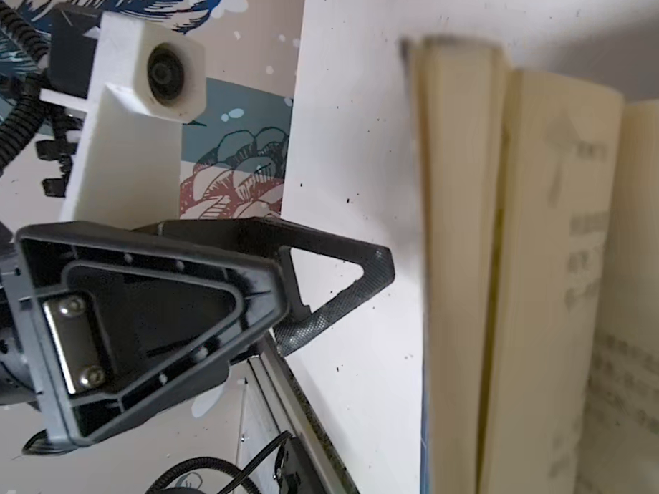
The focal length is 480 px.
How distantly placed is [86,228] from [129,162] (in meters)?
0.05

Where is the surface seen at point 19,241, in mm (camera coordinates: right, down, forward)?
(-87, 0, 171)

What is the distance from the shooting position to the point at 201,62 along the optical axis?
237 mm

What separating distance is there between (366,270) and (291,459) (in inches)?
11.65

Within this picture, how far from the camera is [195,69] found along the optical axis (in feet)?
0.77

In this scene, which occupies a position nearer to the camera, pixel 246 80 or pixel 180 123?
pixel 180 123

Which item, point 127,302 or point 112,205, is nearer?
point 127,302

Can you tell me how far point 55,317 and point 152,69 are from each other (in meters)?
0.10

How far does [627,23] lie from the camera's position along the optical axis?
6.30 inches

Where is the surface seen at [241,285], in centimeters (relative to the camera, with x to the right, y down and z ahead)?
(-2.5, 1.2, 16.1)

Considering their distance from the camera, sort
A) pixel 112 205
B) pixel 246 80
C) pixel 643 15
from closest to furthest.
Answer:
pixel 643 15, pixel 112 205, pixel 246 80

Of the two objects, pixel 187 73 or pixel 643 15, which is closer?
pixel 643 15

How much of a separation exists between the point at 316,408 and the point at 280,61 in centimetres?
37.1

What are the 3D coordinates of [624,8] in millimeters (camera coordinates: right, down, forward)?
(105, -80, 162)

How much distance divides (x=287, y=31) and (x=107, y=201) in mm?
434

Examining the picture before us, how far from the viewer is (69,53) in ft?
0.73

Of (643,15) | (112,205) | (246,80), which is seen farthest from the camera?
(246,80)

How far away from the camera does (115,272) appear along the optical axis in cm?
17.9

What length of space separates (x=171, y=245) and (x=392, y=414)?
18.9cm

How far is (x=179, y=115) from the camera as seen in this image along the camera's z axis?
23.0 cm

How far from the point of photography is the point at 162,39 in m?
0.22

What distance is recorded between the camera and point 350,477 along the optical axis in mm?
367

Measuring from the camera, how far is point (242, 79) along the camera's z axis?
1.967 feet
